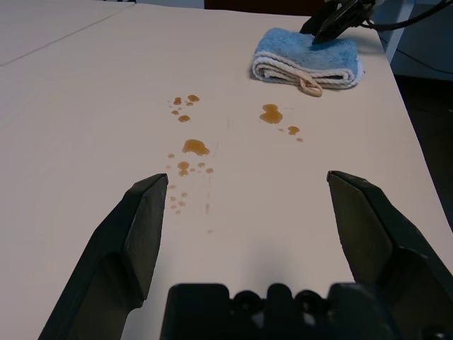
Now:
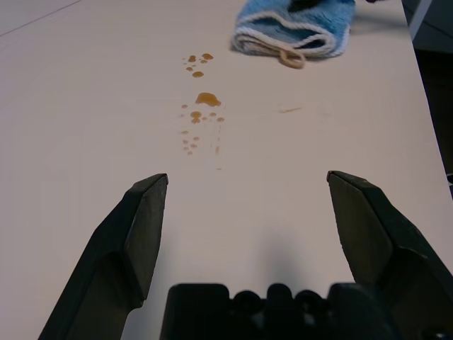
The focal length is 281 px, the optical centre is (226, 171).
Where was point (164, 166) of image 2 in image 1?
hidden
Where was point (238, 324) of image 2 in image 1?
on the gripper
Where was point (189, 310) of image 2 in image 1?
on the gripper
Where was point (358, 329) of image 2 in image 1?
on the gripper
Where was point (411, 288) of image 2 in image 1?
on the gripper
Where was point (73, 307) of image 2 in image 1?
on the gripper
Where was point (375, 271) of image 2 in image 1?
on the gripper
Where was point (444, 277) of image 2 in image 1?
on the gripper
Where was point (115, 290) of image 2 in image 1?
on the gripper
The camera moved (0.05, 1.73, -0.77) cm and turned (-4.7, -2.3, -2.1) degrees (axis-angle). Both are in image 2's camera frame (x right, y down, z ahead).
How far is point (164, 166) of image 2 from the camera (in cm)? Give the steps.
Match in image 1: hidden, so can't triangulate
Depth by eye ≈ 25.7 cm
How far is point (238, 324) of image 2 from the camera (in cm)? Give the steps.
Match in image 1: it moves with the camera, so can't triangulate
Depth by eye ≈ 5.7 cm
